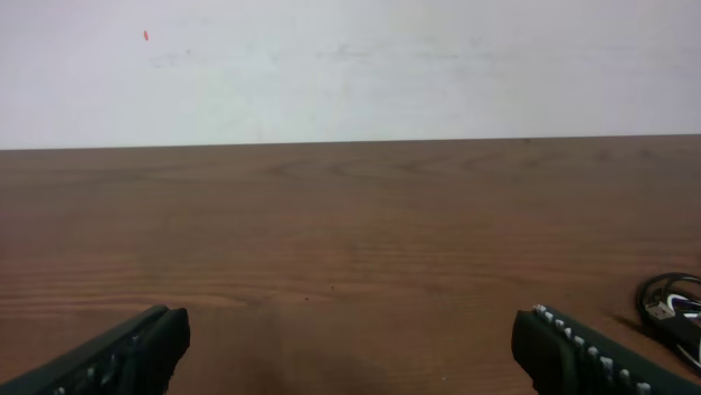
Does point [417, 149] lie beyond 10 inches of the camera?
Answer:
Yes
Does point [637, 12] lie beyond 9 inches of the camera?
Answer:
Yes
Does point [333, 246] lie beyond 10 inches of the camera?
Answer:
Yes
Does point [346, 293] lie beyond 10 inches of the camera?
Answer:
Yes
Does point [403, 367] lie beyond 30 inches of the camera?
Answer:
No
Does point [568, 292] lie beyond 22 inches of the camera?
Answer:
No
